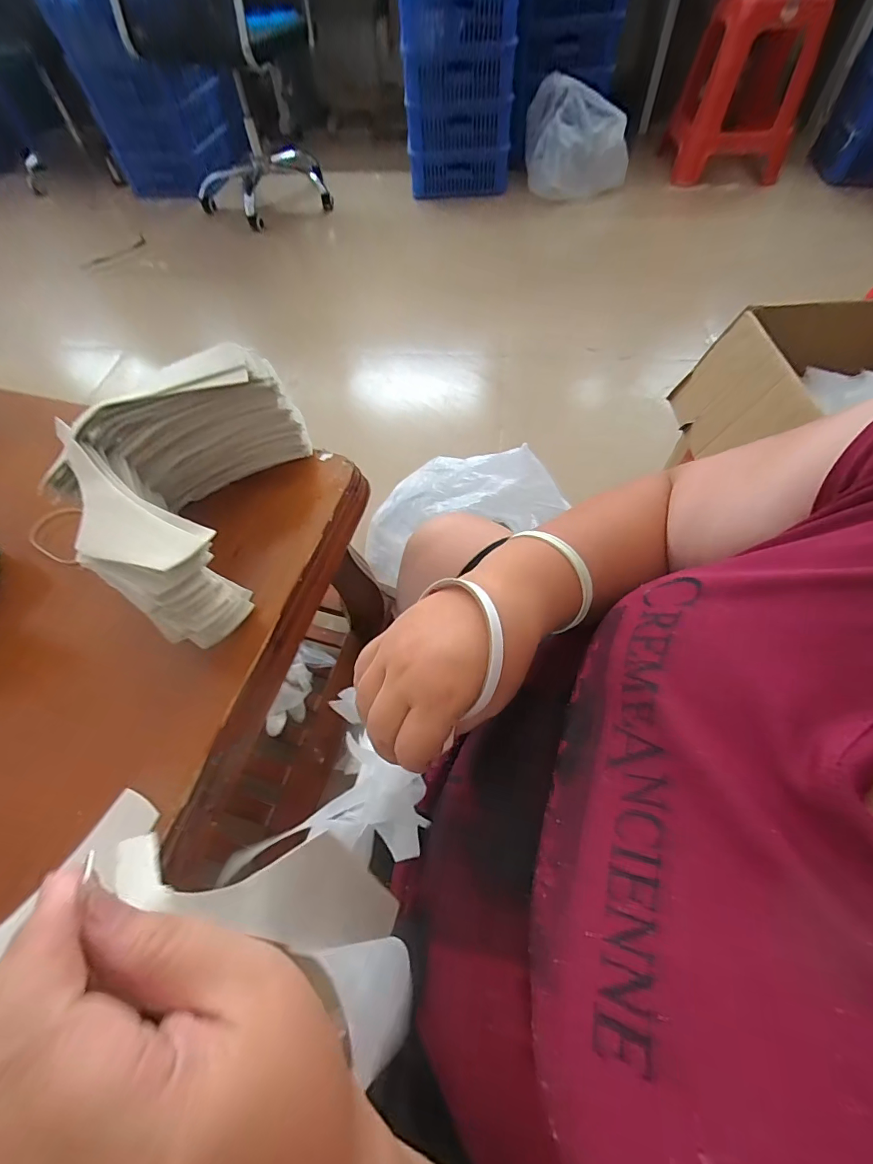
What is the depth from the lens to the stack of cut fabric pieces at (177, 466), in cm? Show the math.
Edge pixels: (103, 399), (221, 641)
Real size across the view: about 27.0 cm
Size in pixels = sqrt((221 - 103)^2 + (641 - 399)^2) = 269 px
Focal length: about 450 px
Depth = focal length * real size / size in pixels = 450 * 27.0 / 269 = 45.2 cm
